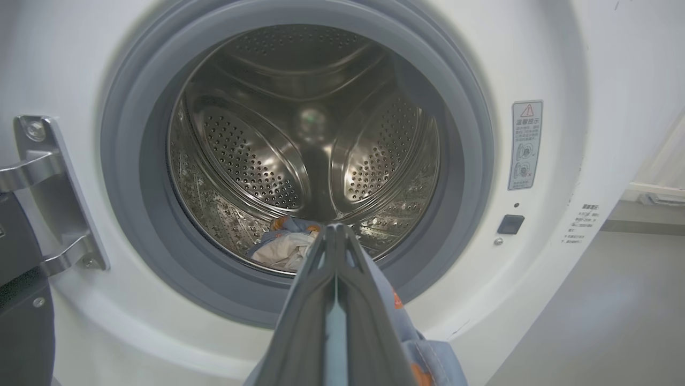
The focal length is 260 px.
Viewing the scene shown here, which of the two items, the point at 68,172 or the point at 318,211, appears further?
the point at 318,211

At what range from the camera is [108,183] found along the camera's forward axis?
0.188 metres

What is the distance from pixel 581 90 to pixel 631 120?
61mm

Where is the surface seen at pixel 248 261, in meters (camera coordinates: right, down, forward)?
(-0.124, 0.100, 0.346)

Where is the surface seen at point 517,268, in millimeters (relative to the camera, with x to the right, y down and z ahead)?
(190, 90, 282)

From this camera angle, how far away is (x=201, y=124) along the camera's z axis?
1.582 feet

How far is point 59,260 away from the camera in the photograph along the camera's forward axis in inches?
7.26

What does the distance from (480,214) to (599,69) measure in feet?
0.467

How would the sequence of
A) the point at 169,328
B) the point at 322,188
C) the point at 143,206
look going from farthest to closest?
the point at 322,188 > the point at 169,328 > the point at 143,206

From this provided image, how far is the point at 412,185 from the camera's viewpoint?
0.546 m

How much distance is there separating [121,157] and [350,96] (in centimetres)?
37.2

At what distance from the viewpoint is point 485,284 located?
0.299 m

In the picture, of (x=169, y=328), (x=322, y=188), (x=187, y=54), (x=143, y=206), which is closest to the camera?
(x=187, y=54)

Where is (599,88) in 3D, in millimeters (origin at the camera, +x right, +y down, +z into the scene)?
(190, -73, 187)

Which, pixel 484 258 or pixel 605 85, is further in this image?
pixel 484 258

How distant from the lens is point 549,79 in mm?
194

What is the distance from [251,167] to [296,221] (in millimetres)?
156

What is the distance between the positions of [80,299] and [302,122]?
39.5cm

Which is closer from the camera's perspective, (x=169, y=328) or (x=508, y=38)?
(x=508, y=38)

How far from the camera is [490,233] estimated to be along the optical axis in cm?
26.6

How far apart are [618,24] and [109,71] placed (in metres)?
0.334

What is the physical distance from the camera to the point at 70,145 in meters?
0.173

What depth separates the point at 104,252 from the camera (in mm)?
216
